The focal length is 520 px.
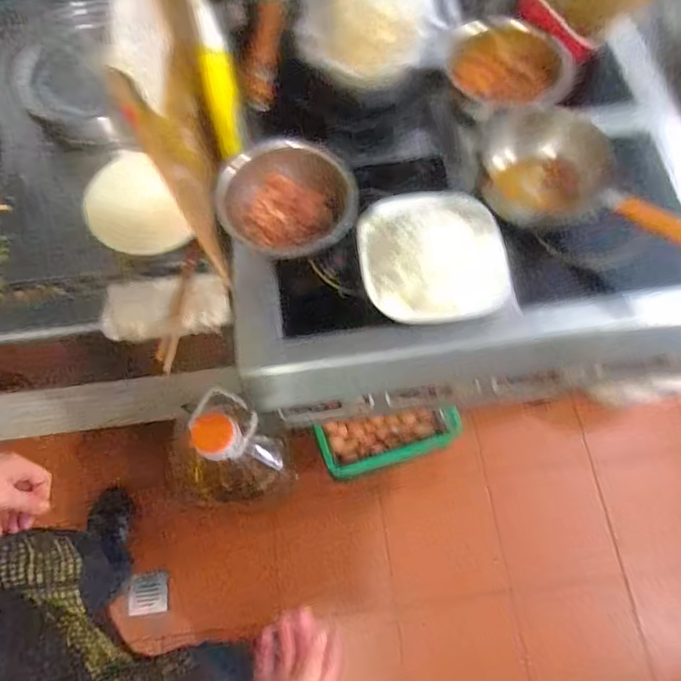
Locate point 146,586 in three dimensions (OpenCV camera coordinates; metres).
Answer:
(-0.562, 0.714, 1.518)

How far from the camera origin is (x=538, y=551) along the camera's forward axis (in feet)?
4.991

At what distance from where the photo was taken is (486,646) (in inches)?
52.88

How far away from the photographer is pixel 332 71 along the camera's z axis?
0.781 metres

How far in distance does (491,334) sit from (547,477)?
0.942 metres

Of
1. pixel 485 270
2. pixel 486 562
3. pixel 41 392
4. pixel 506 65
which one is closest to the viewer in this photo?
pixel 485 270

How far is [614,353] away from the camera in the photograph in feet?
2.846

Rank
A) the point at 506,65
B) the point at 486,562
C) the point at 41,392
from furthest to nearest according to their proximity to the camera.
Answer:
the point at 486,562, the point at 41,392, the point at 506,65

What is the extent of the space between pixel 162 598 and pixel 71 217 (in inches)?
43.78

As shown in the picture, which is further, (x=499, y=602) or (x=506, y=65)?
(x=499, y=602)

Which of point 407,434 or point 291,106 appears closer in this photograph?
point 291,106

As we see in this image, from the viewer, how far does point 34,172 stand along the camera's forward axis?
100.7 cm

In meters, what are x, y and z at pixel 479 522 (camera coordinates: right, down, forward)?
(0.409, 0.536, 1.539)

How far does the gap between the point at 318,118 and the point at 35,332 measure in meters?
0.571

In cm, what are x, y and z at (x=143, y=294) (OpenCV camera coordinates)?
(-31.4, -7.4, 83.5)

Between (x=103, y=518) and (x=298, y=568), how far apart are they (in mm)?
575

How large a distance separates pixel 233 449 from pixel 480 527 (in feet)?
2.718

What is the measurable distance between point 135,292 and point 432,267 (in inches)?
18.58

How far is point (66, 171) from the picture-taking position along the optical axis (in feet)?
3.302

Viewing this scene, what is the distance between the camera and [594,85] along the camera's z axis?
2.966 ft

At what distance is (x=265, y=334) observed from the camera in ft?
2.636

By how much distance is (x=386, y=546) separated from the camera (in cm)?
150.7

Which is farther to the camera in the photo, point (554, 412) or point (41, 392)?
point (554, 412)
